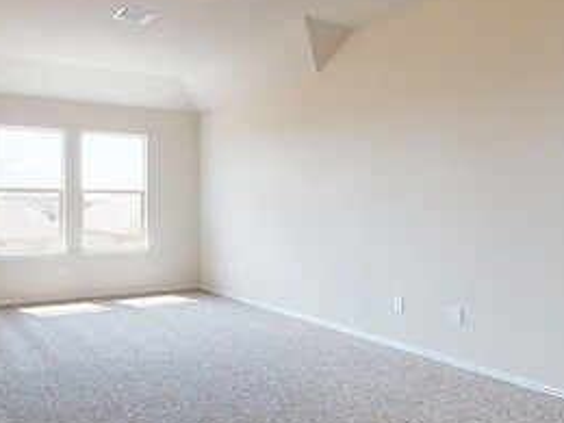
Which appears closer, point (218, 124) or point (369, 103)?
point (369, 103)

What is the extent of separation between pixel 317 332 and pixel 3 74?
4058mm

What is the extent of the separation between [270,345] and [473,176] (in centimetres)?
194

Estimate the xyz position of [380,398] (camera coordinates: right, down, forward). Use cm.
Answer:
(54, 107, 334)

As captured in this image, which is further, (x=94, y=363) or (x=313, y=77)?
(x=313, y=77)

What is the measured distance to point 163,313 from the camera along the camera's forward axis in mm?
5485

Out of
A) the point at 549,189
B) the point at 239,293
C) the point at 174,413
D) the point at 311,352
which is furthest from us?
the point at 239,293

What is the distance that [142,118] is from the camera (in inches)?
263

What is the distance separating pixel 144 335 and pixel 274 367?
1.34 m

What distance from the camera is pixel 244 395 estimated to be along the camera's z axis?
3.25m

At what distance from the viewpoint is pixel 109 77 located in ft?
19.2

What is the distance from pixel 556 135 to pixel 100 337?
357 centimetres

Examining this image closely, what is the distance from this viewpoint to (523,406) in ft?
10.8

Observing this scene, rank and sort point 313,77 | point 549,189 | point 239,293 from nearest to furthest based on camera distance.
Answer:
1. point 549,189
2. point 313,77
3. point 239,293

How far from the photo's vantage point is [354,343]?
4.58 m

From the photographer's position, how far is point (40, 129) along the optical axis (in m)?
5.97

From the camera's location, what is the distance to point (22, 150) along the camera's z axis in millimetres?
5909

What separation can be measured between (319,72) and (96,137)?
9.47 feet

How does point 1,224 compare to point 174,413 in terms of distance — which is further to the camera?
point 1,224

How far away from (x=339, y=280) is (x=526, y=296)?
1680 mm

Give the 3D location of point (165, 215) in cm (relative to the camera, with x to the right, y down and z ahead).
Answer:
(-151, 5, 687)

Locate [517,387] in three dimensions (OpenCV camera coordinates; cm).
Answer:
(139, 106, 365)

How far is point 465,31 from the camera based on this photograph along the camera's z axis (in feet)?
13.1
